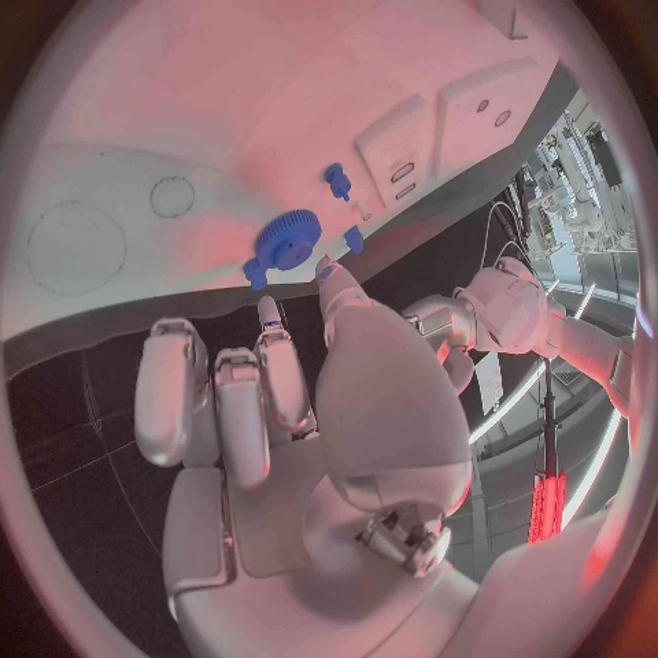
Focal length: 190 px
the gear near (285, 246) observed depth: 14.6 centimeters.
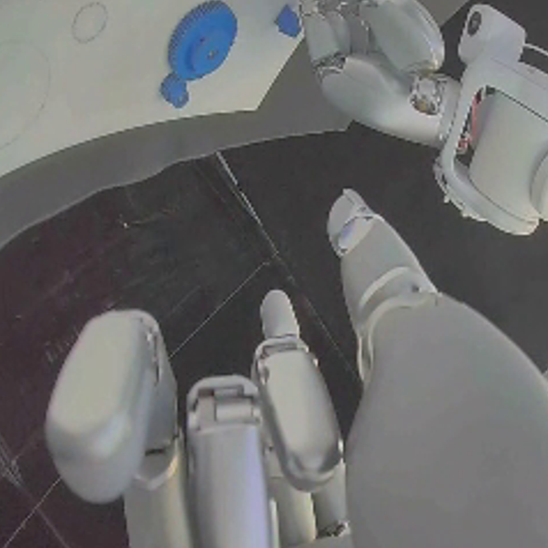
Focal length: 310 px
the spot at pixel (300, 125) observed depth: 59.9 centimeters.
